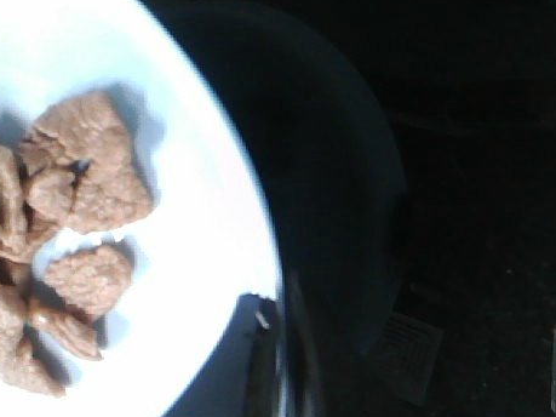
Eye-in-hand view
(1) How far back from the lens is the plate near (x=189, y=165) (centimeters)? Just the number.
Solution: 14
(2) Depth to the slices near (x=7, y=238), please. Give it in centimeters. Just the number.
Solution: 17
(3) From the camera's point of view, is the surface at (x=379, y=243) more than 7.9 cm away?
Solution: Yes.
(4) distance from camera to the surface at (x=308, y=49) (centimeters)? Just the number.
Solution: 16
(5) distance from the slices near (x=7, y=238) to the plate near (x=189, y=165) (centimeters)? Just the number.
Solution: 6
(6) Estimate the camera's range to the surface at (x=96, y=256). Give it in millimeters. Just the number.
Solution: 165
